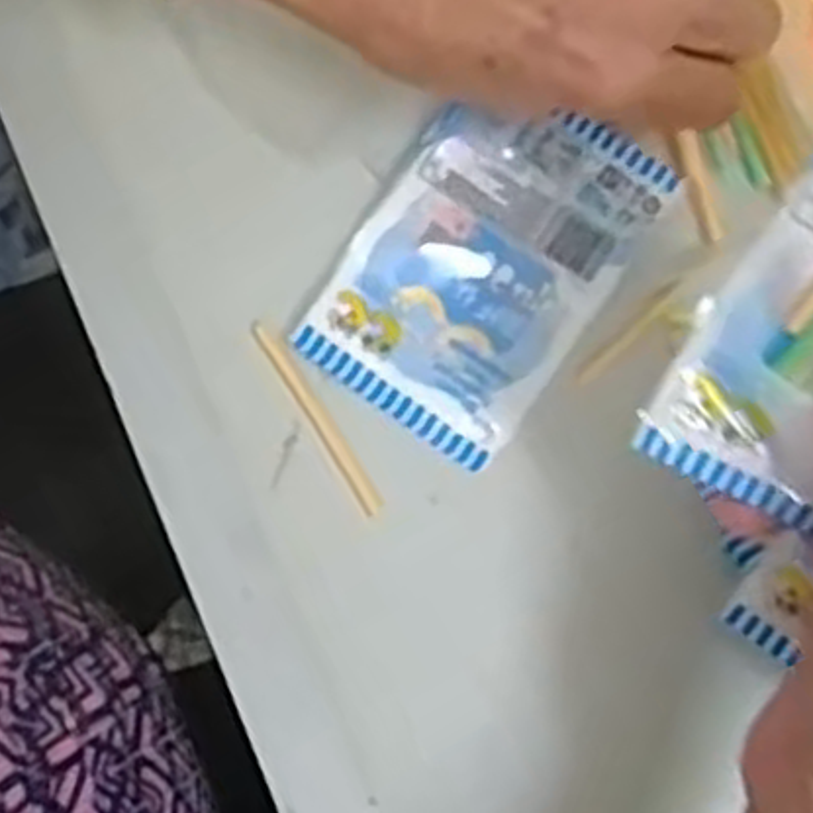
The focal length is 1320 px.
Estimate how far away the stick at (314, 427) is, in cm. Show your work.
Opposite edges: (256, 321), (376, 517)
Actual size ≈ 6.6 cm
Size in the image = √((376 - 256)² + (517 - 321)²) = 230 px
Distance = focal length × actual size / size in the image = 1320 × 6.6 / 230 = 37.9 cm
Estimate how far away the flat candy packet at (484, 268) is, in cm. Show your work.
Opposite edges: (595, 122), (391, 420)
Actual size ≈ 10.5 cm
Size in the image = √((595 - 391)² + (420 - 122)²) = 361 px
Distance = focal length × actual size / size in the image = 1320 × 10.5 / 361 = 38.4 cm
